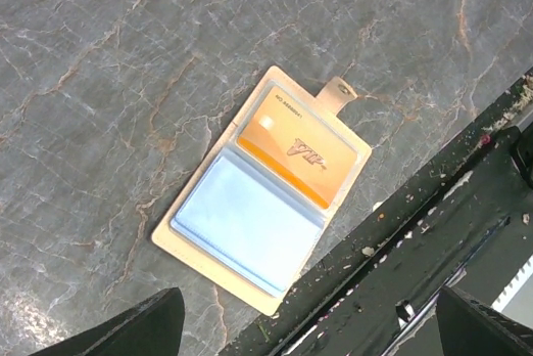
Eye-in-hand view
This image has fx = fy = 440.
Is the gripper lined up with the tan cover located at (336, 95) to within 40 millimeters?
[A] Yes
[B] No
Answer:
B
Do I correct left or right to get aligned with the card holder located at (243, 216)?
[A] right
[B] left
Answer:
B
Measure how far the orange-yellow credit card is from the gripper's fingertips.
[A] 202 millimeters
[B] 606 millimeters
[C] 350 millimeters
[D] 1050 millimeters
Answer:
A
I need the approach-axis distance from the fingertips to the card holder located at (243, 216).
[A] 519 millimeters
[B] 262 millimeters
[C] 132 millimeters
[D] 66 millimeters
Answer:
C
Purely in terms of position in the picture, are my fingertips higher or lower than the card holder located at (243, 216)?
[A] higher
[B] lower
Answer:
B
